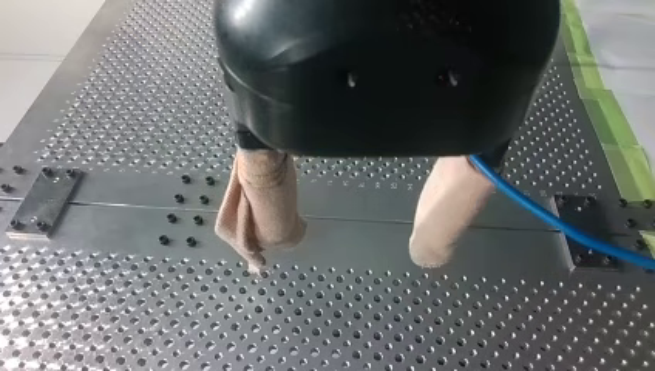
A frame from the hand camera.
[INFO] the spot at (535, 101) camera depth: 687 mm
[INFO] distance from camera to the spot at (210, 226): 545 mm
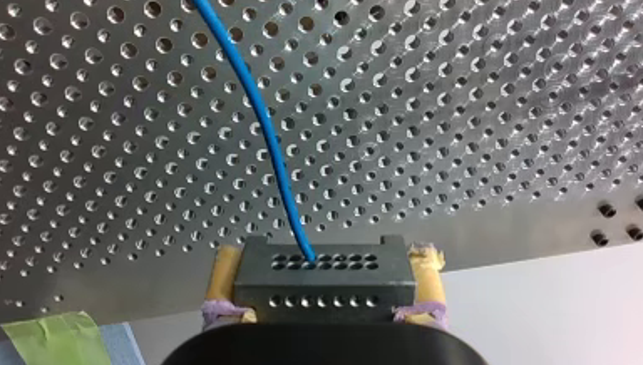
[INFO] the spot at (406, 47) camera depth: 296 mm
[INFO] distance from camera to the spot at (312, 9): 278 mm
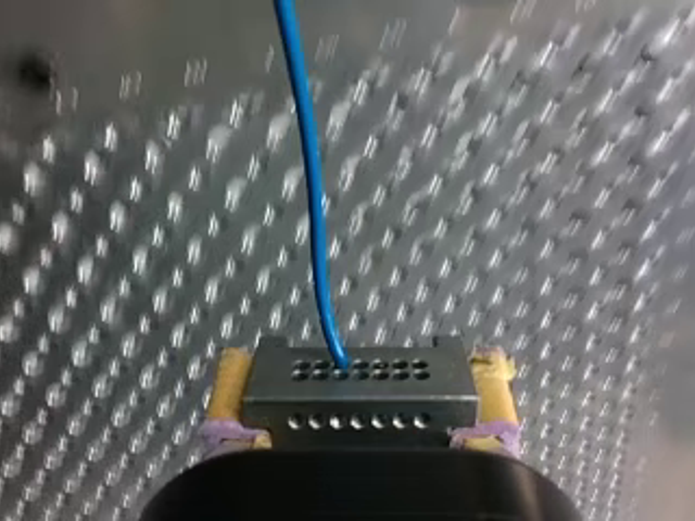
[INFO] the spot at (237, 189) camera depth: 220 mm
[INFO] distance from camera to the spot at (174, 129): 205 mm
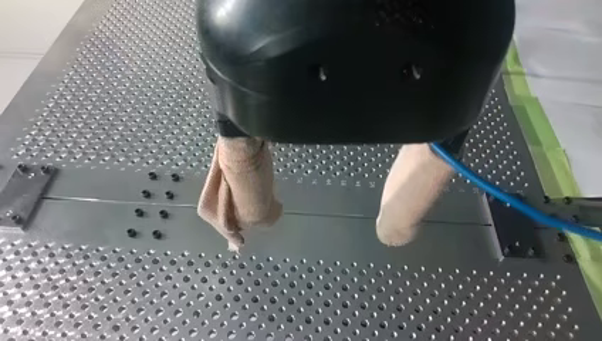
[INFO] the spot at (215, 247) camera depth: 523 mm
[INFO] distance from camera to the spot at (156, 36): 798 mm
